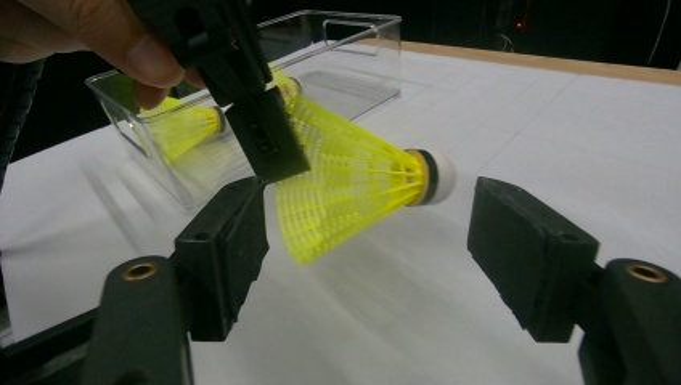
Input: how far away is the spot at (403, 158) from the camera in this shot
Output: approximately 0.152 meters
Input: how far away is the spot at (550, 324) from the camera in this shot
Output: approximately 0.075 meters
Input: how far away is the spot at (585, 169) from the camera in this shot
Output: approximately 0.238 meters
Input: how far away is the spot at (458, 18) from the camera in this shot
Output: approximately 1.336 meters
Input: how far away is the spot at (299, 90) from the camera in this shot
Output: approximately 0.272 meters
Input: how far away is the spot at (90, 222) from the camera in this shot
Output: approximately 0.262 meters
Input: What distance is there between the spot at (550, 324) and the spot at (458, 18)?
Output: approximately 1.498 meters
